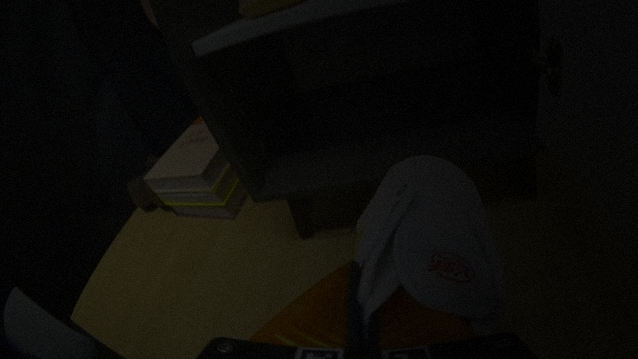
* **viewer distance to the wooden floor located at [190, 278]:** 44.9cm.
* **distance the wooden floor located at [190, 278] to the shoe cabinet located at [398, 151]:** 38.8cm.
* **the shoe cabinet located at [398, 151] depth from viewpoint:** 34.5cm.
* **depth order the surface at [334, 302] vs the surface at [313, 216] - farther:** The surface at [313, 216].
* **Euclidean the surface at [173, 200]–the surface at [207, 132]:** 17.1cm.
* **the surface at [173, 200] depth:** 55.0cm.
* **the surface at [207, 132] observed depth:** 59.9cm.
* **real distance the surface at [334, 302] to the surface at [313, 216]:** 36.6cm.
